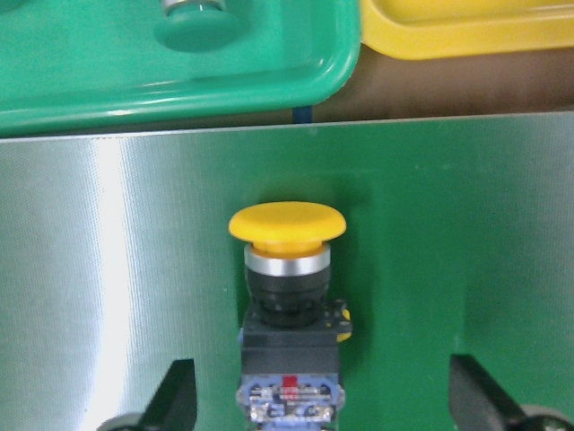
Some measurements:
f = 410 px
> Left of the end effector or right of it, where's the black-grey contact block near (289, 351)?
left
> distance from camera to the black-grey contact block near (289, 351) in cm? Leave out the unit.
14.3
